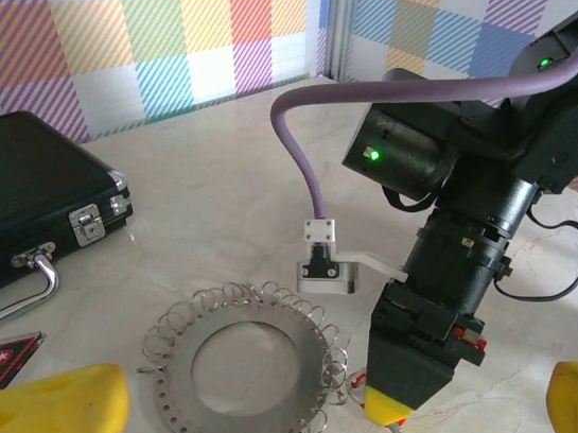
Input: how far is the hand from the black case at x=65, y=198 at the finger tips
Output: 38.4 cm
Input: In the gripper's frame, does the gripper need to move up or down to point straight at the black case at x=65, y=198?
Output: down
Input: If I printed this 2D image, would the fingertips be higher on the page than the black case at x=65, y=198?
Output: no
